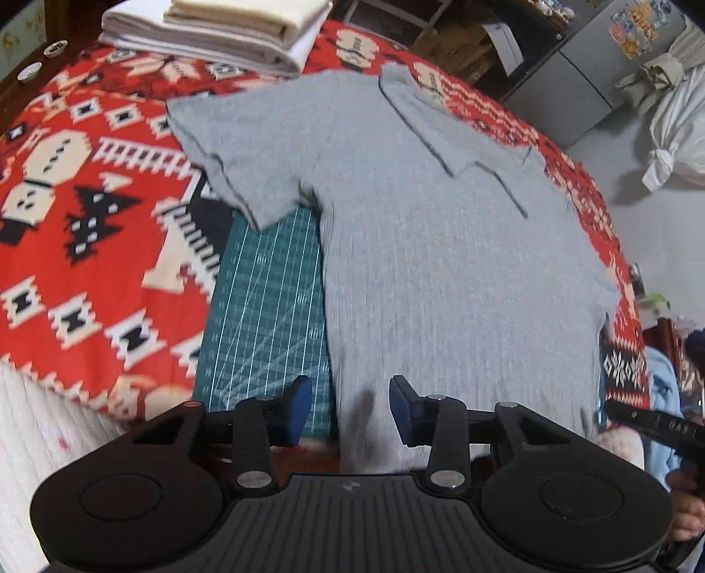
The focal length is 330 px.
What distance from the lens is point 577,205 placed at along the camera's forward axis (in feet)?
1.56

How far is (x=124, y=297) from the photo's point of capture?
15.9cm

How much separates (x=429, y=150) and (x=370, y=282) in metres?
0.19

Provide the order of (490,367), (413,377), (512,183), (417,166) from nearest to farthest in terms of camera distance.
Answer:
(413,377) < (490,367) < (417,166) < (512,183)

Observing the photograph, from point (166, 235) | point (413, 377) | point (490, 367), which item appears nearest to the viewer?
point (166, 235)

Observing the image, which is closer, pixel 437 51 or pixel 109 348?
pixel 109 348

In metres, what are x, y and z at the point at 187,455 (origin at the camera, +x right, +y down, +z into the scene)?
(-0.038, 0.034, 0.063)

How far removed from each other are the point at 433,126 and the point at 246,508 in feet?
1.28

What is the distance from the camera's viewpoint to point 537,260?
333 millimetres

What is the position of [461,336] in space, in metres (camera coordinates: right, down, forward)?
(0.086, 0.023, 0.248)

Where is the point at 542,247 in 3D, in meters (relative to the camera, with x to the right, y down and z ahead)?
(0.232, -0.072, 0.348)

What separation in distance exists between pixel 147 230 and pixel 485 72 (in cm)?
194.0

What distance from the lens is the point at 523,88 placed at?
122.3 centimetres

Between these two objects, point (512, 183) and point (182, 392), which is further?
point (512, 183)

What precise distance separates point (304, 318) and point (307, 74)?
0.28 m

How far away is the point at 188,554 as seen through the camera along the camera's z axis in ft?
0.12

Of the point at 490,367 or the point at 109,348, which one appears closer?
the point at 109,348

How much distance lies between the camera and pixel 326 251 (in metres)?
0.22

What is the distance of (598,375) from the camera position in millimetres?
327

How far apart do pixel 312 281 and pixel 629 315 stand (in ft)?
1.94

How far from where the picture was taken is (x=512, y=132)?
458mm

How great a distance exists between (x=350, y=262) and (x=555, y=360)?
0.788 feet

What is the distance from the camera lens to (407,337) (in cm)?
22.7
